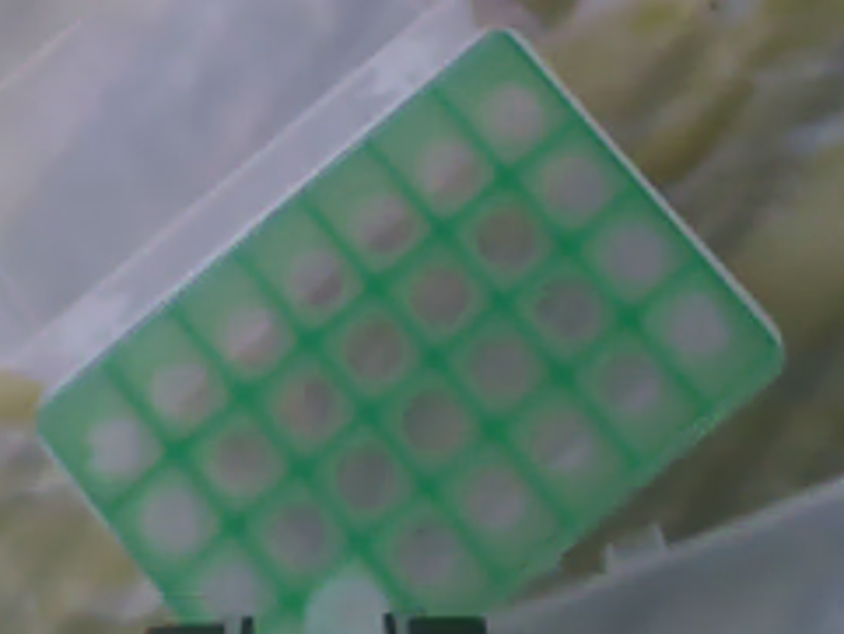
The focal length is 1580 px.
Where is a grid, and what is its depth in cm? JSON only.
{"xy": [453, 355], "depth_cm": 30.6}
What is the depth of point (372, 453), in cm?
30.5
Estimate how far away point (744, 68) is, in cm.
44.3
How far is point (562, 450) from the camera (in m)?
0.305
